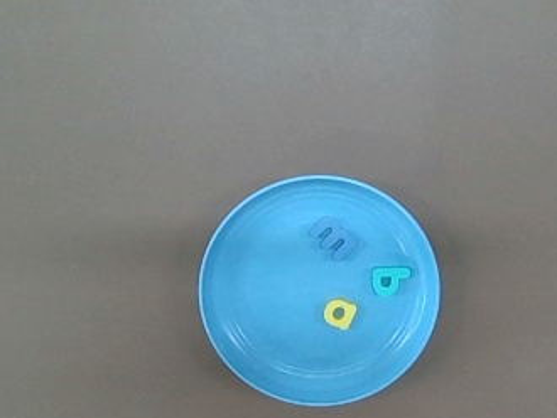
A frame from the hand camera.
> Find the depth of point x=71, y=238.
~56.1 centimeters.
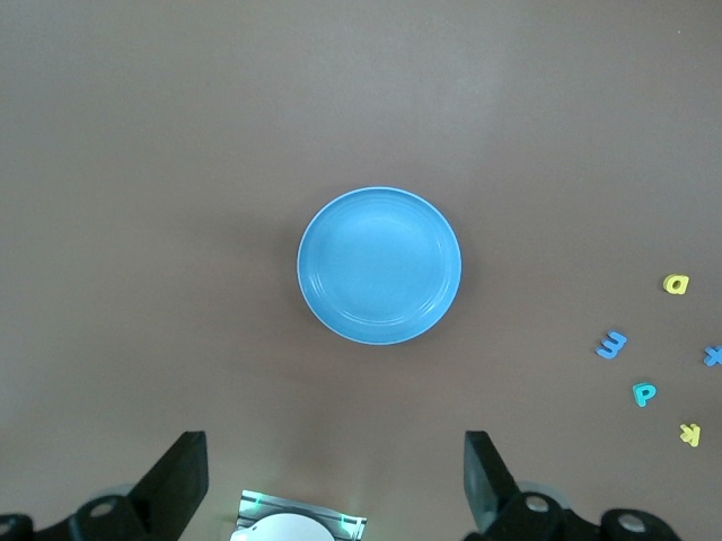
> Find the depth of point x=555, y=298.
~55.6 centimeters.
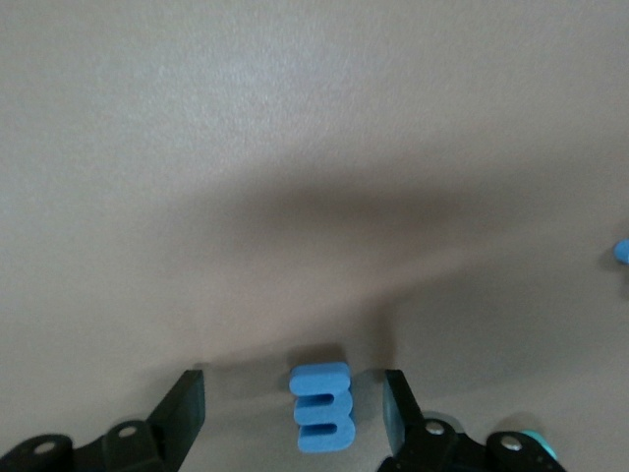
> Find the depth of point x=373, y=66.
~12.8 centimeters.
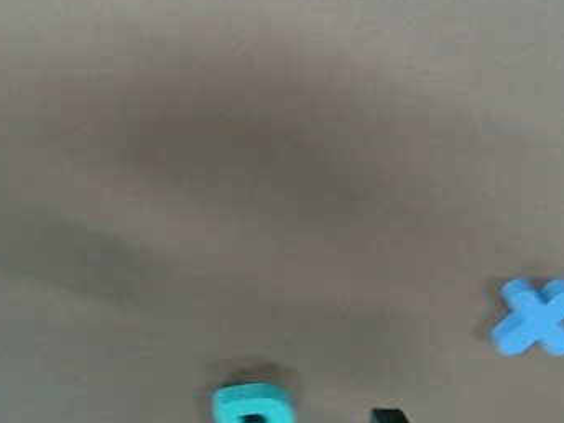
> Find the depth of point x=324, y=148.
~18.8 centimeters.
